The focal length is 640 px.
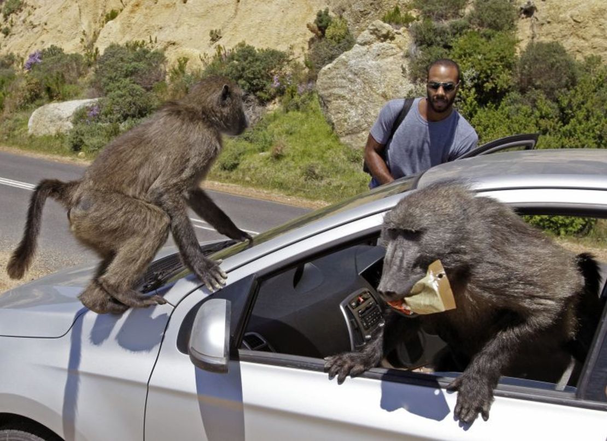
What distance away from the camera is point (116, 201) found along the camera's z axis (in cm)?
368

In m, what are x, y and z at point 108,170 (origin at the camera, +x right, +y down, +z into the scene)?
(-1.17, -0.30, 3.83)

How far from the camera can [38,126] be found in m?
21.1

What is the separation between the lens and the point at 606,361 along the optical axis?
6.95 feet

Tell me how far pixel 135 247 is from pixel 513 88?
14173 mm

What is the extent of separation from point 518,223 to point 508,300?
0.99ft

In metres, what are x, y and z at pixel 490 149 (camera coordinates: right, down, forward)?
(1.08, -0.41, 3.69)

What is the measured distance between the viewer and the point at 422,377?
2.34 meters

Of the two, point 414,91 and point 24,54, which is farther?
point 24,54

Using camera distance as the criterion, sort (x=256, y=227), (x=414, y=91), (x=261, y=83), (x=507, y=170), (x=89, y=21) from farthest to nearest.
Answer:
(x=89, y=21)
(x=261, y=83)
(x=414, y=91)
(x=256, y=227)
(x=507, y=170)

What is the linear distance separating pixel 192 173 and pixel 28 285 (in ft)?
3.76

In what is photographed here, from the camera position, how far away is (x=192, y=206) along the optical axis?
13.4 ft

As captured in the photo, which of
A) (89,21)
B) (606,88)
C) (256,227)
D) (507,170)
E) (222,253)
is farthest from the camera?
(89,21)

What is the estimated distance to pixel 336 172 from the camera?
51.1 feet

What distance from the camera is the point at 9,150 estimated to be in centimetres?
1964

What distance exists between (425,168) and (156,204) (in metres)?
1.96

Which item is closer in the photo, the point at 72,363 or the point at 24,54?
the point at 72,363

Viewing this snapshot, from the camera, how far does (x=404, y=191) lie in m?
2.76

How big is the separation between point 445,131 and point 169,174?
6.65 feet

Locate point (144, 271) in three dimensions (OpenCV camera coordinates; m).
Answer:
(-0.83, 0.26, 3.36)

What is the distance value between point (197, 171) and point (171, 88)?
1899cm

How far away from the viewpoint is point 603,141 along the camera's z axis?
43.0 ft
